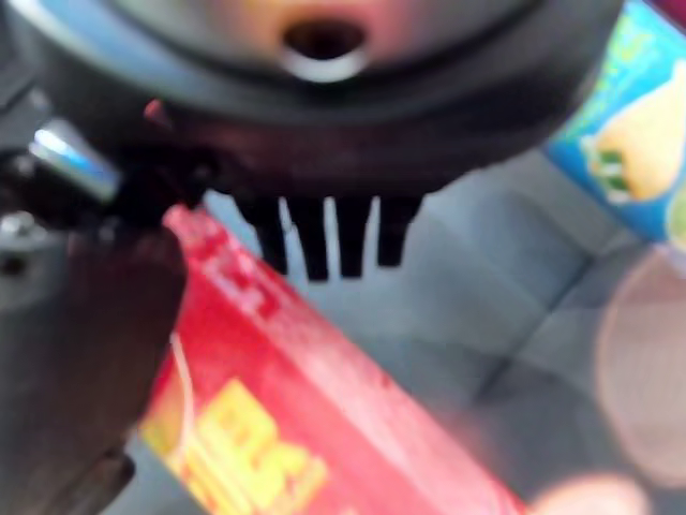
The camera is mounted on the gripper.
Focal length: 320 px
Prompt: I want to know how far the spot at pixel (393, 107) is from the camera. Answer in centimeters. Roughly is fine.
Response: Approximately 5 cm.

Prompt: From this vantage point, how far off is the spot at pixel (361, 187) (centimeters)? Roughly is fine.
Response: I'd say 7 cm.

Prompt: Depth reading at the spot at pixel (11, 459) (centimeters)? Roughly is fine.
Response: Roughly 7 cm.

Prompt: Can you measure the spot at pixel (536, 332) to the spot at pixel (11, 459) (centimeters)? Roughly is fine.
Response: It comes to 28 cm.

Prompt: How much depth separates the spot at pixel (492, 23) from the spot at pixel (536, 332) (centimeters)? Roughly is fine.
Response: Around 20 cm deeper.

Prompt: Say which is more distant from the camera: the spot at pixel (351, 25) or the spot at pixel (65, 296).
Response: The spot at pixel (65, 296) is more distant.

